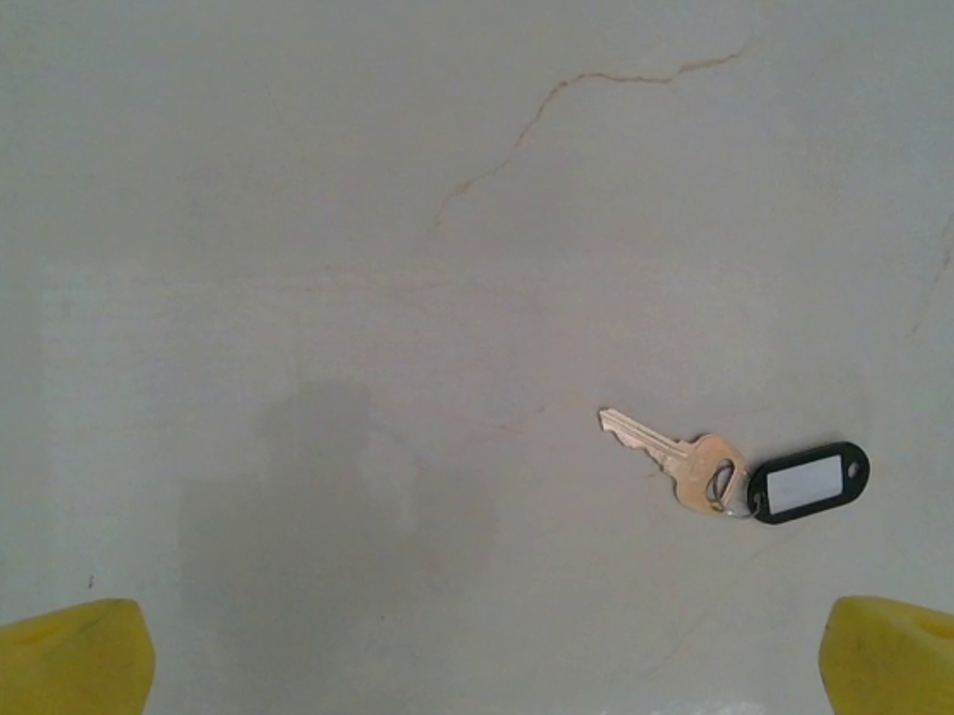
The black-tagged key seen at column 730, row 478 right of the gripper? Write 1 for yes and 0 for no.
Answer:
1
Project the fingertip-to-black-tagged key seen at column 730, row 478 vector onto the approach axis: how long is it? [cm]
Answer:
11.4 cm.
